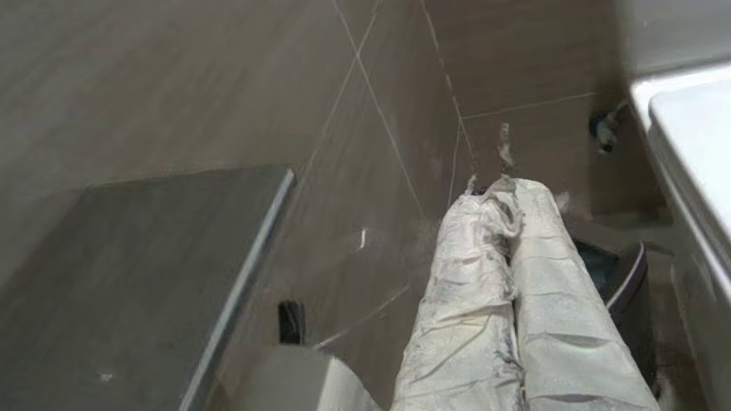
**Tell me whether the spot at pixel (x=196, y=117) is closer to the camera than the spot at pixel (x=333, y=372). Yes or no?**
No

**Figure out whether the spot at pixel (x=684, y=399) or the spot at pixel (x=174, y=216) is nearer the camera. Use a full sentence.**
Weighing the spot at pixel (x=174, y=216) against the spot at pixel (x=684, y=399) for camera distance, the nearer is the spot at pixel (x=174, y=216).

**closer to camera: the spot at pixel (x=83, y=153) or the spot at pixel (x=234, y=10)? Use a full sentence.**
In the comparison between the spot at pixel (x=83, y=153) and the spot at pixel (x=234, y=10), the closer to the camera is the spot at pixel (x=83, y=153).

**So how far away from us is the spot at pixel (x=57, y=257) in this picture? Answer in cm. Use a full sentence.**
From the lens, the spot at pixel (x=57, y=257) is about 25.4 centimetres away.

